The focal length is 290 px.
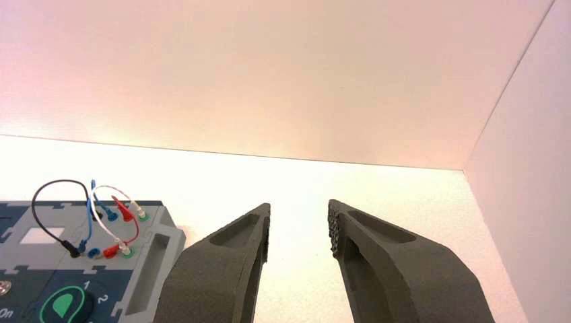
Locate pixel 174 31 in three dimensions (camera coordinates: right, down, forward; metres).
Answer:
(-0.166, -0.196, 0.432)

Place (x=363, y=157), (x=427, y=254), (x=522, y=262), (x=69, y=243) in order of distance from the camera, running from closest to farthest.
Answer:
1. (x=427, y=254)
2. (x=69, y=243)
3. (x=522, y=262)
4. (x=363, y=157)

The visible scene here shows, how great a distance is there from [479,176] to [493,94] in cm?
14.4

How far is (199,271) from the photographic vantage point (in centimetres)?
7.3

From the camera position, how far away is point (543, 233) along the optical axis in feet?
1.194

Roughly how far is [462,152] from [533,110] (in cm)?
14.7

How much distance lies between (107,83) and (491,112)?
0.660 meters

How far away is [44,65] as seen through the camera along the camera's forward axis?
499 mm

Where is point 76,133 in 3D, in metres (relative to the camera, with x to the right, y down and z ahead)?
(-0.435, -0.056, 0.595)

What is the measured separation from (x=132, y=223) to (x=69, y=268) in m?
0.086

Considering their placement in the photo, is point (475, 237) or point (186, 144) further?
point (186, 144)

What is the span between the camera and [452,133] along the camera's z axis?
0.498m

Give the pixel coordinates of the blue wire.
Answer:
[89,220]

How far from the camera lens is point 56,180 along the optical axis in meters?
0.495

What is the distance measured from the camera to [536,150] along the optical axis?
1.243 feet

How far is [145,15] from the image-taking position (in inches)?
16.62

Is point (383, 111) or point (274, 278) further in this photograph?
point (383, 111)

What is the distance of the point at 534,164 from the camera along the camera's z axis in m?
0.382
